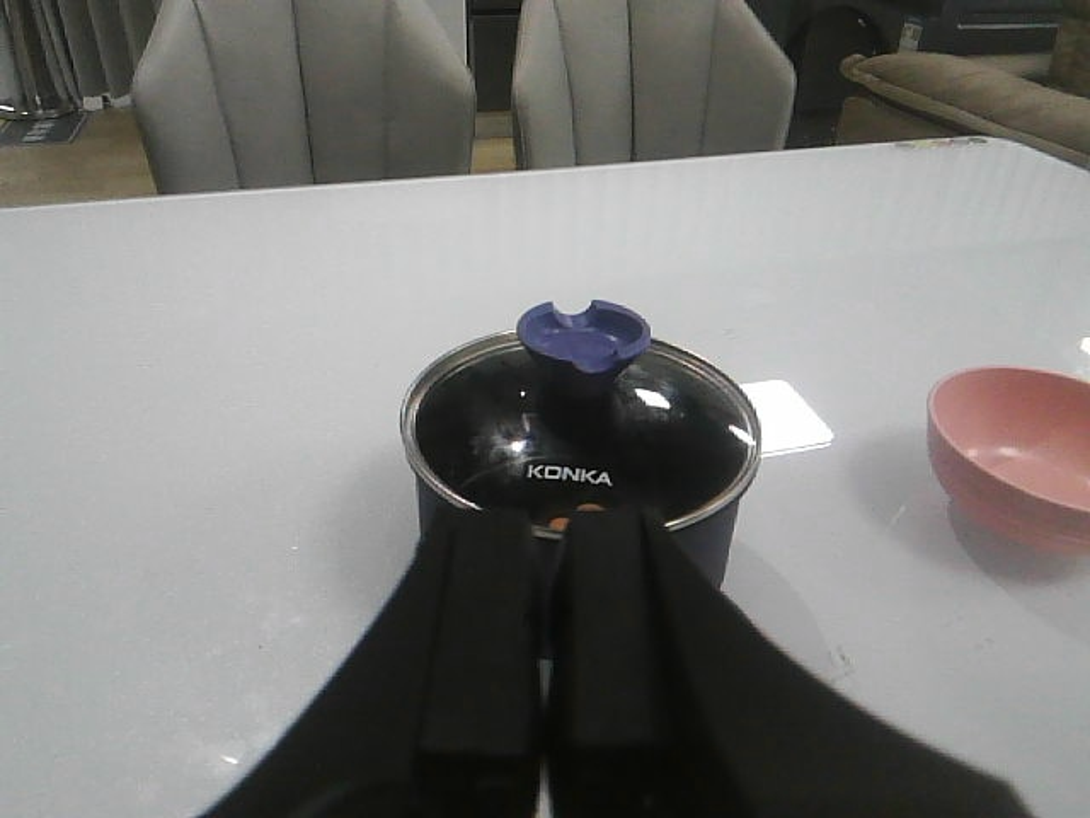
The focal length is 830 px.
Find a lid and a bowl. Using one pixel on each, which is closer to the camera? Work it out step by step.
Lid: at (498, 425), depth: about 38.7 cm
Bowl: at (1009, 430), depth: about 49.9 cm
Comparison: 38.7 < 49.9
Answer: lid
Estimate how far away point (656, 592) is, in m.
0.096
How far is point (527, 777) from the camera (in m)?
0.072
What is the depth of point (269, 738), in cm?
35.3
